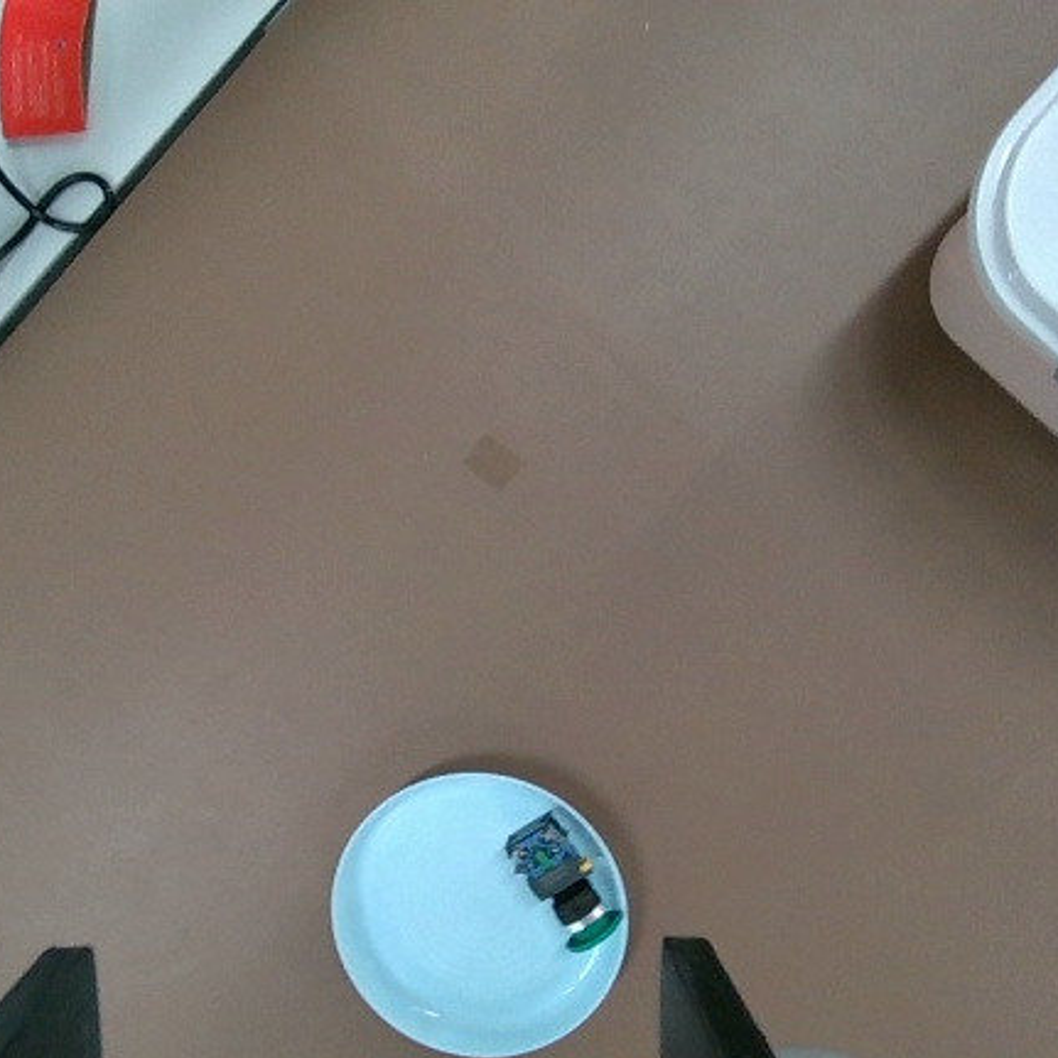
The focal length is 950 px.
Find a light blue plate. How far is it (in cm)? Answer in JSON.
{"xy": [455, 956], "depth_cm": 60.9}
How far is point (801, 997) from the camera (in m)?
0.583
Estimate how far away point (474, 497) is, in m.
0.583
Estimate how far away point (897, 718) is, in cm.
56.1
